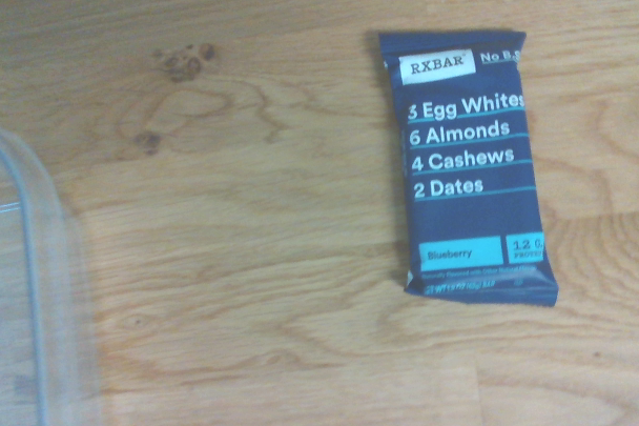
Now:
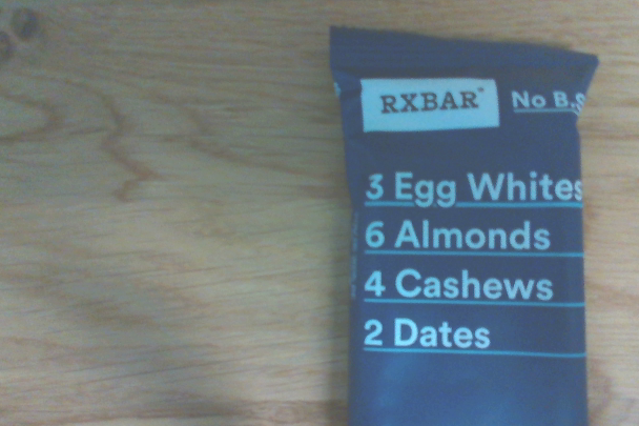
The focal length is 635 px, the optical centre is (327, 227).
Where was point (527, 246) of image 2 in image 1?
[497, 134]
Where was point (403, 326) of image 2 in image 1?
[435, 185]
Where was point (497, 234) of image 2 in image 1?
[481, 129]
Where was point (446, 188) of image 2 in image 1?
[450, 108]
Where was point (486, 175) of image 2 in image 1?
[471, 98]
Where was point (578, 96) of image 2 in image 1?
[516, 52]
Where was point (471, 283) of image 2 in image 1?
[469, 157]
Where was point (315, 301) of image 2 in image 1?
[383, 186]
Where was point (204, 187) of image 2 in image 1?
[314, 130]
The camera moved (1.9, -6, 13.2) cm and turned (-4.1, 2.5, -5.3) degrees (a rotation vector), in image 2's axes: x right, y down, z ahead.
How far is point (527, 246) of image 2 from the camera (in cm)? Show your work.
In image 1: (497, 134)
Lens distortion: small
Corrected for the turn = (497, 134) rotated by (4.1, -2.5, 5.3) degrees = (479, 103)
Parallax in y = 103 − 246 = -143 px
Pixels from centre = 103 − 227 = -124 px
Depth = (focal length × move down − pixels from centre × move ahead) / parallax = (635 × (-6) − (-124) × 13.2) / (-143) = (-3810 − (-1636.8)) / (-143) = -2173.2 / (-143) = 15.2 cm
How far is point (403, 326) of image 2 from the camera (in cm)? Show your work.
In image 1: (435, 185)
Lens distortion: small
Corrected for the turn = (435, 185) rotated by (4.1, -2.5, 5.3) degrees = (413, 148)
Parallax in y = 148 − 326 = -178 px
Pixels from centre = 148 − 227 = -79 px
Depth = (focal length × move down − pixels from centre × move ahead) / parallax = (635 × (-6) − (-79) × 13.2) / (-178) = (-3810 − (-1042.8)) / (-178) = -2767.2 / (-178) = 15.5 cm
